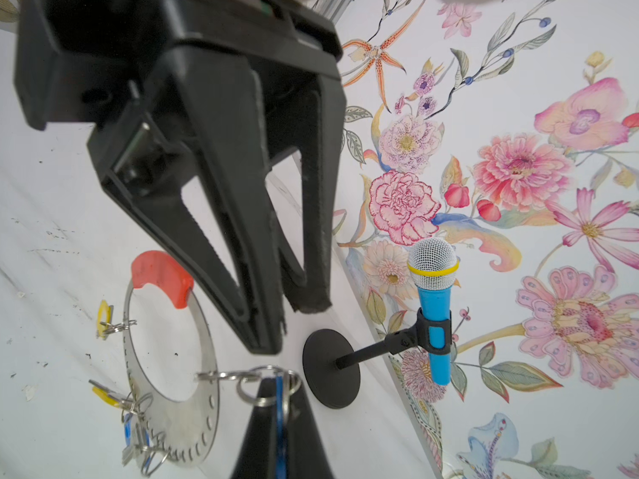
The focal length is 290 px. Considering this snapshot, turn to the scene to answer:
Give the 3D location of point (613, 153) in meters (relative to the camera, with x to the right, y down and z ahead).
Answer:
(0.374, -0.105, 0.427)

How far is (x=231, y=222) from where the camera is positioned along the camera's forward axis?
7.5 cm

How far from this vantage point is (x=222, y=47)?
0.217 feet

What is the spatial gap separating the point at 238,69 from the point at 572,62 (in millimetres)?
558

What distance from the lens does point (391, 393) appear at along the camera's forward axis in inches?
22.18

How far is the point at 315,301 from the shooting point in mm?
117

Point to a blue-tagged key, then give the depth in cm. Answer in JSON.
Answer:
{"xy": [281, 397], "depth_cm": 8.3}

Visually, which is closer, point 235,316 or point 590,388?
point 235,316

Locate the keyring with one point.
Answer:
(170, 403)

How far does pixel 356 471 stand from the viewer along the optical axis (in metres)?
0.44

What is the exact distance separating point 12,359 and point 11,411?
0.04m

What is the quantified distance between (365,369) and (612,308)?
34.7 centimetres

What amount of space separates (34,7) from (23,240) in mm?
361

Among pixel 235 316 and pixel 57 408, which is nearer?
pixel 235 316

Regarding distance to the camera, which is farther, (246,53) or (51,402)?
(51,402)

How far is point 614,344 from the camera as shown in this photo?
441mm

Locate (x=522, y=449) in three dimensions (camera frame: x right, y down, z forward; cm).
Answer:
(31.3, 30.9, 51.4)

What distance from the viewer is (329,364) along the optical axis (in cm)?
48.2

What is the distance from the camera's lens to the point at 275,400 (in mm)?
81
